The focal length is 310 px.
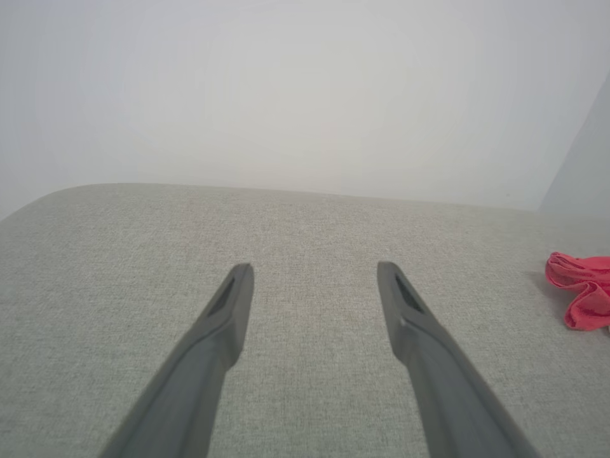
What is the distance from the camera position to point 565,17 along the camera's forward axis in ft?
1.730

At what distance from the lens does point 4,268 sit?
28.4 cm

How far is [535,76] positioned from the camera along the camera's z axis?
1.894 ft

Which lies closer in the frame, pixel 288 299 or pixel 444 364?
pixel 444 364

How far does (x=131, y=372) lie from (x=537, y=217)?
542mm

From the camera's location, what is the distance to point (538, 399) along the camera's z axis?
19.7 cm

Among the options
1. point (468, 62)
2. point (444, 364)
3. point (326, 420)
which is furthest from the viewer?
point (468, 62)

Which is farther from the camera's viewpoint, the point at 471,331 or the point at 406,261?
the point at 406,261

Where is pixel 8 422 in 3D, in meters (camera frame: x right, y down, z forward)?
(-0.167, 0.109, 0.168)

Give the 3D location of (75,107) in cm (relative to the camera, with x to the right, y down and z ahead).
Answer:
(-41.2, -21.9, 57.4)

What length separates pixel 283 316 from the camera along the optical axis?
0.800 feet

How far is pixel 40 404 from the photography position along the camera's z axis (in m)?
0.177

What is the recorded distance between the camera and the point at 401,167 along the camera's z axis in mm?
661

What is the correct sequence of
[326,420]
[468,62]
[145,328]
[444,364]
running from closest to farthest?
[444,364] → [326,420] → [145,328] → [468,62]

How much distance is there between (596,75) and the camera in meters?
0.578

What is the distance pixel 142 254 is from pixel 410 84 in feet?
1.760

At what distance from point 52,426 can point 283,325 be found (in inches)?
5.79

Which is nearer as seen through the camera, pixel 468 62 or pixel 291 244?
pixel 291 244

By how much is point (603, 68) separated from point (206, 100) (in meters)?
0.777

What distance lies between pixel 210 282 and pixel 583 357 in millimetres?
314

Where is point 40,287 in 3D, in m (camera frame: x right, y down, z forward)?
(-0.220, 0.049, 0.260)

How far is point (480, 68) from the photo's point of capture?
568 mm

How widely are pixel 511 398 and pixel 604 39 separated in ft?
2.401
